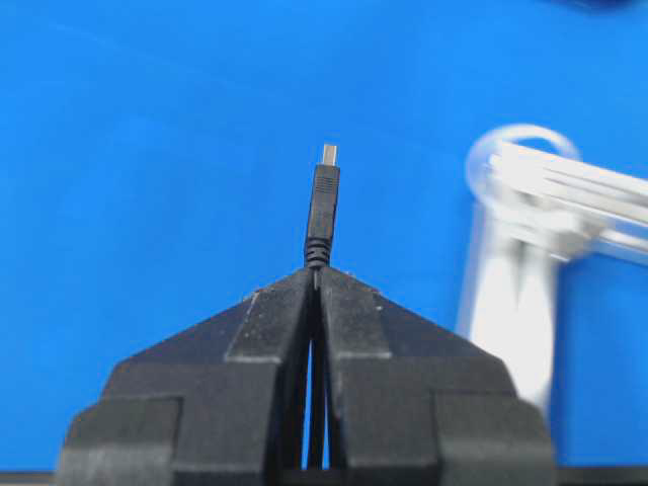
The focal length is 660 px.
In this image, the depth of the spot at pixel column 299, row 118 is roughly 35.2 cm.
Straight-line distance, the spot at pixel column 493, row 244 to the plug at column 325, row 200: 13.9 cm.
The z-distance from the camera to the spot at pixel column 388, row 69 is 38.7 cm.
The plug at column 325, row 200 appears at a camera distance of 16.8 cm.
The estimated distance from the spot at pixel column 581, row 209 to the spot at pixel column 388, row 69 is 14.5 cm.
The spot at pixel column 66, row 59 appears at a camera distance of 35.5 cm.
